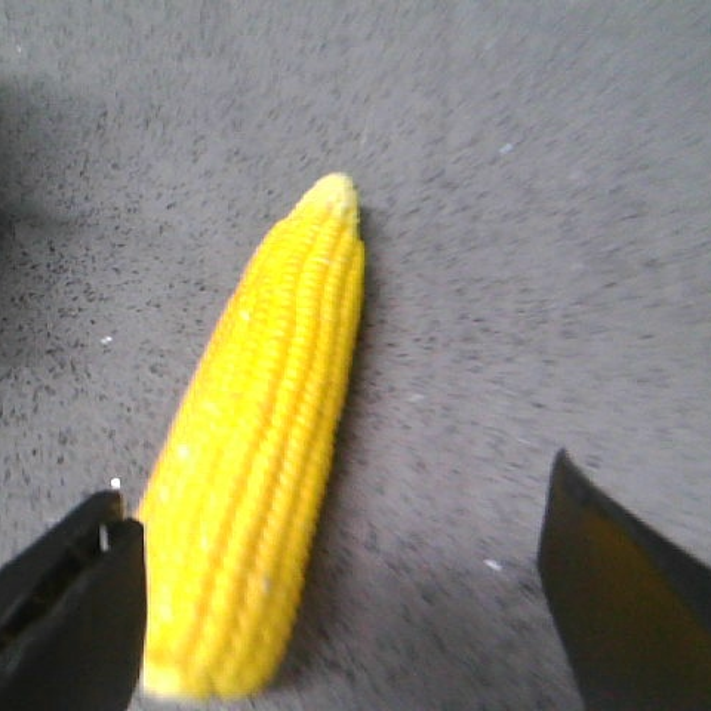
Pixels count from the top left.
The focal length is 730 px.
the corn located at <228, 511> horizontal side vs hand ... left
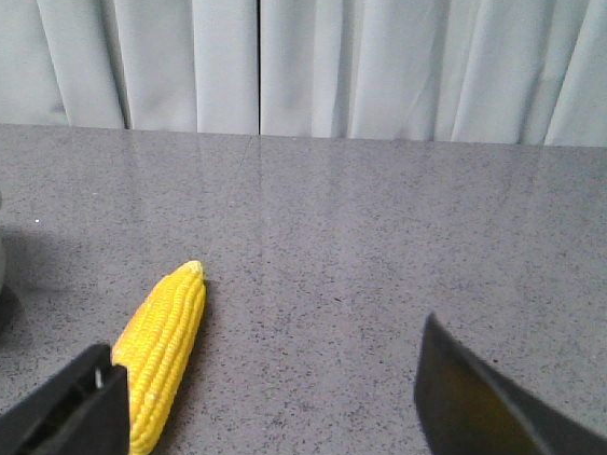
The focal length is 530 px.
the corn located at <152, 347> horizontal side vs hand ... left
